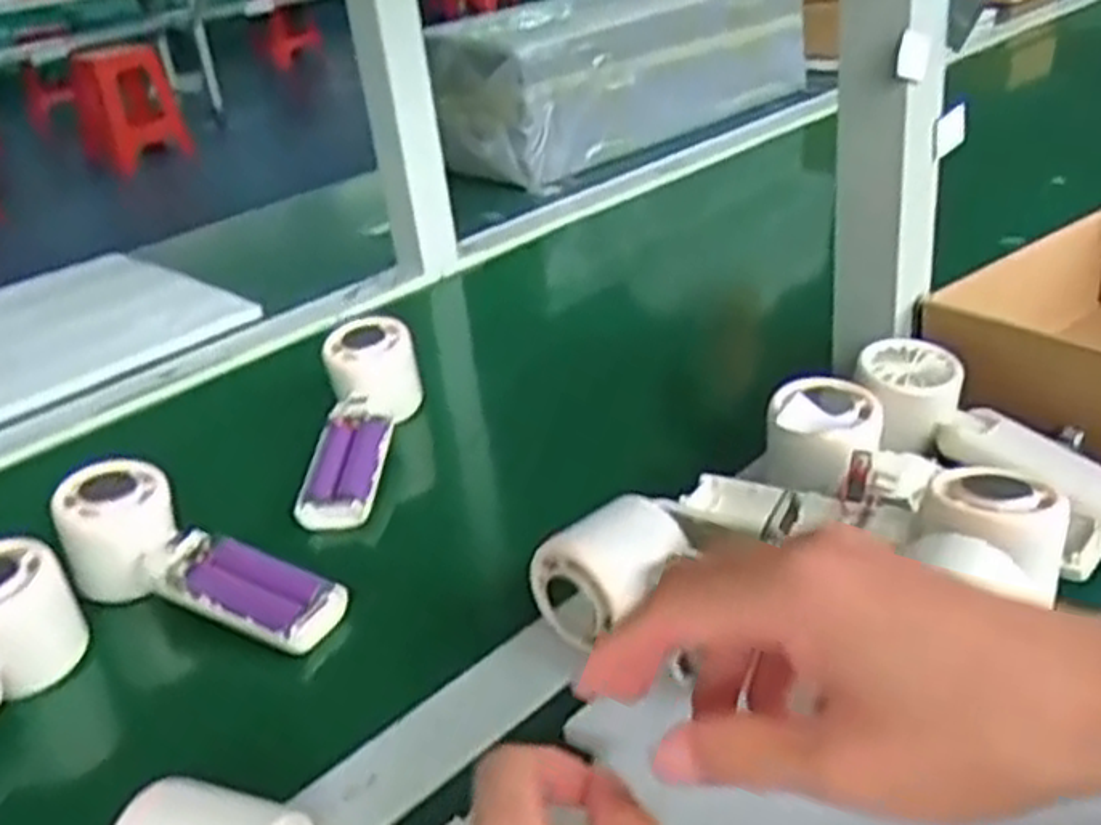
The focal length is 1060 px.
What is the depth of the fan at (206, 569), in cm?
54.4
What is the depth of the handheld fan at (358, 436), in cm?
66.3
